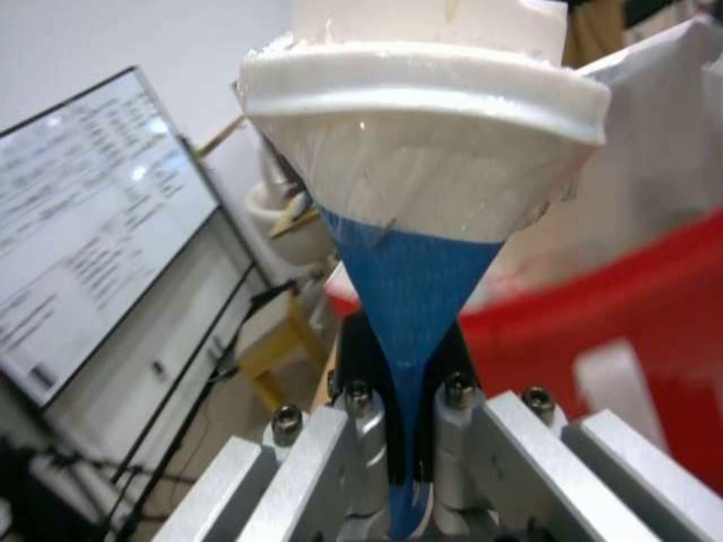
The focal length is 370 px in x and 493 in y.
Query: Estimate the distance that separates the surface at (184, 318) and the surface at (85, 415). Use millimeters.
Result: approx 734 millimeters
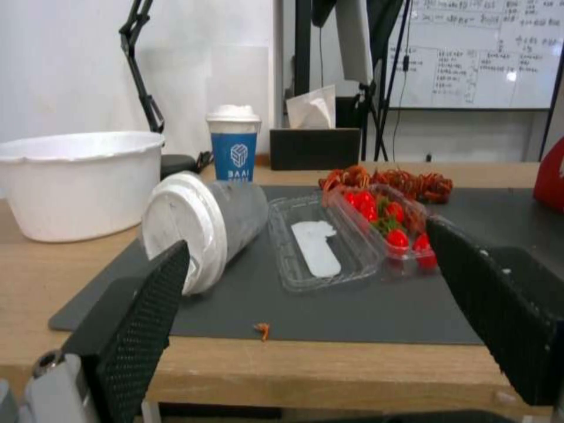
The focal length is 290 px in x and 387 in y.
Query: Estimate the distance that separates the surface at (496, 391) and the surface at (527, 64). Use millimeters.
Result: approx 2994 millimeters
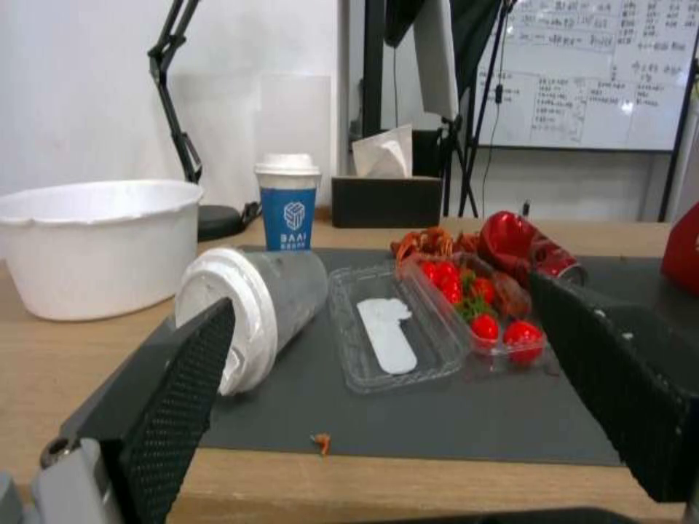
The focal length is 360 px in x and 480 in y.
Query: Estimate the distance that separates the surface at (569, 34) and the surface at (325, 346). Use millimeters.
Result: approx 2677 millimeters
